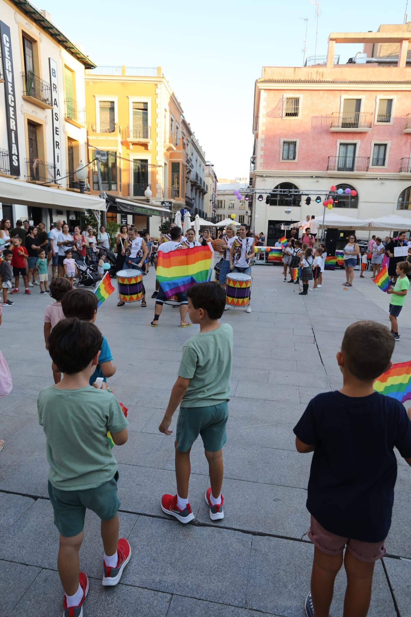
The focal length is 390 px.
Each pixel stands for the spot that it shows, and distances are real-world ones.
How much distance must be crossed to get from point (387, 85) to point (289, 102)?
6465 mm

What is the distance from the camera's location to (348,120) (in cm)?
2708

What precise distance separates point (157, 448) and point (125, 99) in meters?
31.2

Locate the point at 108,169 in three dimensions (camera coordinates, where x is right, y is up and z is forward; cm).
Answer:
(-737, 1059, 2955)

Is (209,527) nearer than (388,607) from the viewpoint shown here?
No

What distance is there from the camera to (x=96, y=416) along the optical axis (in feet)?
5.40

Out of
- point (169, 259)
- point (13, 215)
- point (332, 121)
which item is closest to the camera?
point (169, 259)

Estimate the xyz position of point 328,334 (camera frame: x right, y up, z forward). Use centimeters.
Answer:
(219, -46, 691)

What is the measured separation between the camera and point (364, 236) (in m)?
27.8

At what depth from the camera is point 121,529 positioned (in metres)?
2.35

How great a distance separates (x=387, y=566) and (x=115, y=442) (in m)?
1.67

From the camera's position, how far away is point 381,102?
26594mm

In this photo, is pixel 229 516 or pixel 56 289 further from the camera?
pixel 56 289

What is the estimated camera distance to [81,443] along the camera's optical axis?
166 cm

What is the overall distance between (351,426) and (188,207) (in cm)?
4081

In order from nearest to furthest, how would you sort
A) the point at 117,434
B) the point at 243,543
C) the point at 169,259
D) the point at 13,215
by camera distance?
1. the point at 117,434
2. the point at 243,543
3. the point at 169,259
4. the point at 13,215

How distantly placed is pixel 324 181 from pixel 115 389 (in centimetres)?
2704

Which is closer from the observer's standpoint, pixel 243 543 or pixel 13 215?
pixel 243 543

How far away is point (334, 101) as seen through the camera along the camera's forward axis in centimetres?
2684

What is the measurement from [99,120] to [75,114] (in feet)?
37.8

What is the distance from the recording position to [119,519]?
8.02ft

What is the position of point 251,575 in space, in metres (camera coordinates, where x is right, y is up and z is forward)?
(0.24, -1.41, 2.06)

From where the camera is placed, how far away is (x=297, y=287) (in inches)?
498
